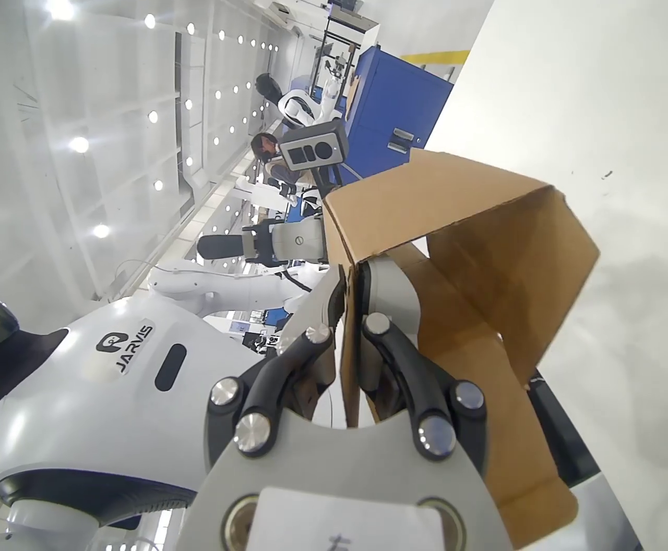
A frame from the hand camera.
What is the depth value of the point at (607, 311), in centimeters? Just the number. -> 23.9
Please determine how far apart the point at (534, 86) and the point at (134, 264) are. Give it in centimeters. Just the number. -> 544.3
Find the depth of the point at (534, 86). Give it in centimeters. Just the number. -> 37.5
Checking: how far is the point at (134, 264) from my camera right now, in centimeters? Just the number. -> 414.6
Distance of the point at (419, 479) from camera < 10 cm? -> yes
